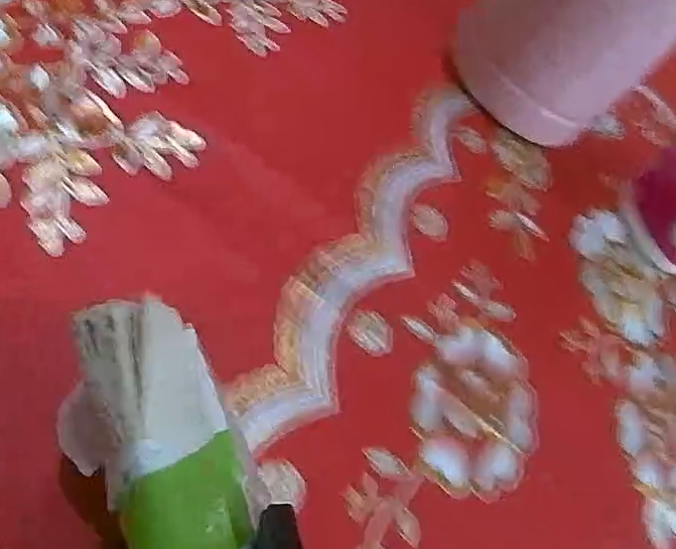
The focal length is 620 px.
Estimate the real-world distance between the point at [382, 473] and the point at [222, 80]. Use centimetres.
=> They're about 12.4 centimetres apart.
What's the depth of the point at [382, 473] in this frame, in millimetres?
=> It's roughly 146 millimetres from the lens.
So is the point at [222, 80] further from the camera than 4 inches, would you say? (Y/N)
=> Y
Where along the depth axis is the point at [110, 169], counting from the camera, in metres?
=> Estimated at 0.153 metres.
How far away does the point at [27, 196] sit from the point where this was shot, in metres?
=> That's 0.139 metres.
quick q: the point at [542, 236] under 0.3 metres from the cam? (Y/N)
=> Y
